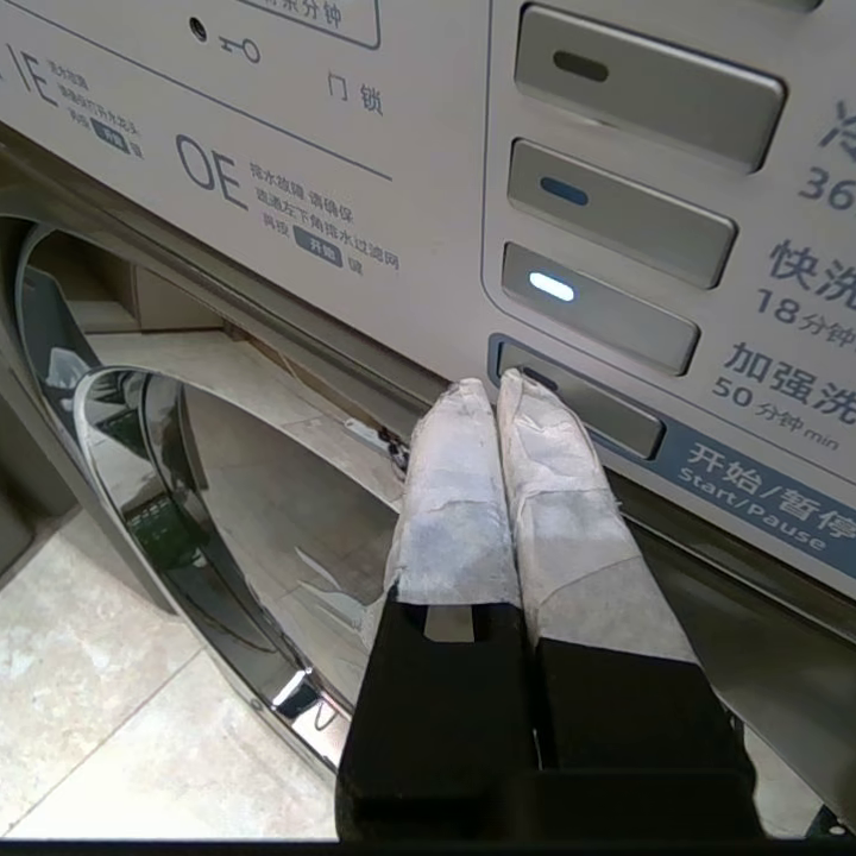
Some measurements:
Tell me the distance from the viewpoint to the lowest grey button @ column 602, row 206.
That's 10.6 cm.
